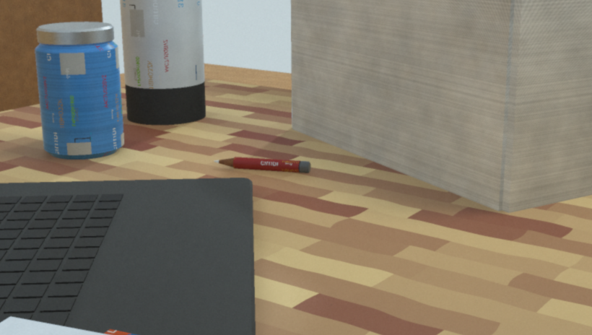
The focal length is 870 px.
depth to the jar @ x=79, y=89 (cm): 78
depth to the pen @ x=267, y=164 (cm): 76
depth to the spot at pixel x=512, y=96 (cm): 63
